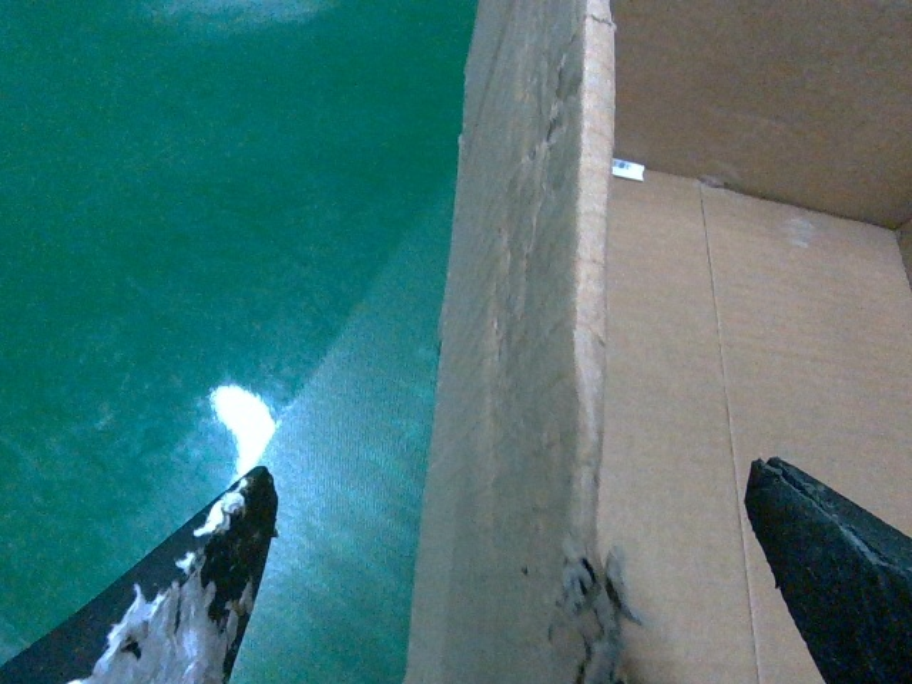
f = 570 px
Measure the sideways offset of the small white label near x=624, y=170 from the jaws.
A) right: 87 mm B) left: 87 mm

A)

